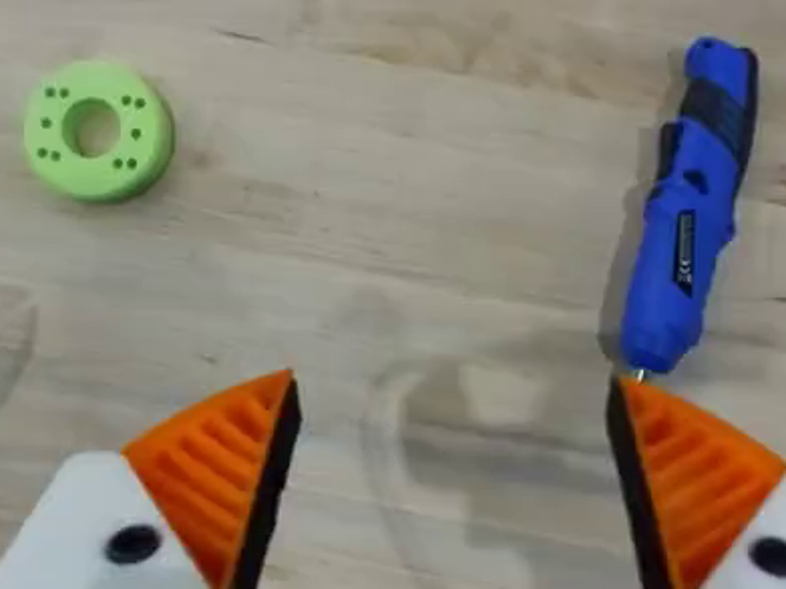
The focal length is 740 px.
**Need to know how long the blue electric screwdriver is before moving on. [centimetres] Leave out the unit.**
20.1

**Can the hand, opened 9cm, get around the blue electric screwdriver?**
yes

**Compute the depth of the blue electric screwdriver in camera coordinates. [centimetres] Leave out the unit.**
43.5

